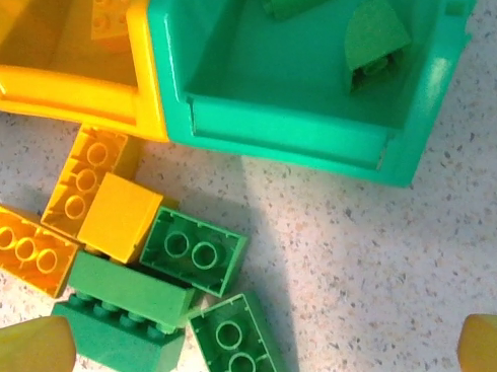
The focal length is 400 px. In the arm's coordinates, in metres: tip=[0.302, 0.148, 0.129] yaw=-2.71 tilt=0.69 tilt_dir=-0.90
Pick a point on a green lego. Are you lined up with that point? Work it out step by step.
Green lego: at (112, 337)
Going straight down, the gripper lands at: (308, 301)
Gap right in the picture ≈ -0.094 m
Gap up in the picture ≈ -0.015 m
Picture right, in the arm's axes = (cos(yaw), sin(yaw)) = (cos(-2.71), sin(-2.71)) = (-0.908, -0.418)
Picture up, in the arm's axes = (-sin(yaw), cos(yaw)) = (0.418, -0.908)
Move = gap right × picture right + gap up × picture up = -0.094 × (-0.908, -0.418) + (-0.015) × (0.418, -0.908) = (0.079, 0.053) m
New position = tip + move = (0.302, 0.148) + (0.079, 0.053) = (0.381, 0.201) m
Length of the move = √(0.079² + 0.053²) = 0.095 m
Lined up (within 0.02 m)? 0.095 ≥ 0.02, so no
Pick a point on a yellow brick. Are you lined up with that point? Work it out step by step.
Yellow brick: at (123, 210)
Going straight down, the gripper lands at: (308, 301)
Gap right in the picture ≈ -0.091 m
Gap up in the picture ≈ 0.047 m
Picture right, in the arm's axes = (cos(yaw), sin(yaw)) = (cos(-2.71), sin(-2.71)) = (-0.908, -0.418)
Picture up, in the arm's axes = (-sin(yaw), cos(yaw)) = (0.418, -0.908)
Move = gap right × picture right + gap up × picture up = -0.091 × (-0.908, -0.418) + 0.047 × (0.418, -0.908) = (0.102, -0.005) m
New position = tip + move = (0.302, 0.148) + (0.102, -0.005) = (0.404, 0.143) m
Length of the move = √(0.102² + (-0.005)²) = 0.102 m
Lined up (within 0.02 m)? 0.102 ≥ 0.02, so no
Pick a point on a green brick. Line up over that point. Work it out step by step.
Green brick: at (191, 250)
Going straight down, the gripper lands at: (308, 301)
Gap right in the picture ≈ -0.058 m
Gap up in the picture ≈ 0.027 m
Picture right, in the arm's axes = (cos(yaw), sin(yaw)) = (cos(-2.71), sin(-2.71)) = (-0.908, -0.418)
Picture up, in the arm's axes = (-sin(yaw), cos(yaw)) = (0.418, -0.908)
Move = gap right × picture right + gap up × picture up = -0.058 × (-0.908, -0.418) + 0.027 × (0.418, -0.908) = (0.064, 0.000) m
New position = tip + move = (0.302, 0.148) + (0.064, 0.000) = (0.366, 0.148) m
Length of the move = √(0.064² + 0.000²) = 0.064 m
Already lined up (within 0.02 m)? 0.064 ≥ 0.02, so no
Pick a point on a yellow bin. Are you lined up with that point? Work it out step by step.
Yellow bin: at (42, 20)
Going straight down, the gripper lands at: (308, 301)
Gap right in the picture ≈ -0.158 m
Gap up in the picture ≈ 0.171 m
Picture right, in the arm's axes = (cos(yaw), sin(yaw)) = (cos(-2.71), sin(-2.71)) = (-0.908, -0.418)
Picture up, in the arm's axes = (-sin(yaw), cos(yaw)) = (0.418, -0.908)
Move = gap right × picture right + gap up × picture up = -0.158 × (-0.908, -0.418) + 0.171 × (0.418, -0.908) = (0.215, -0.089) m
New position = tip + move = (0.302, 0.148) + (0.215, -0.089) = (0.517, 0.059) m
Length of the move = √(0.215² + (-0.089)²) = 0.233 m
Lined up (within 0.02 m)? 0.233 ≥ 0.02, so no
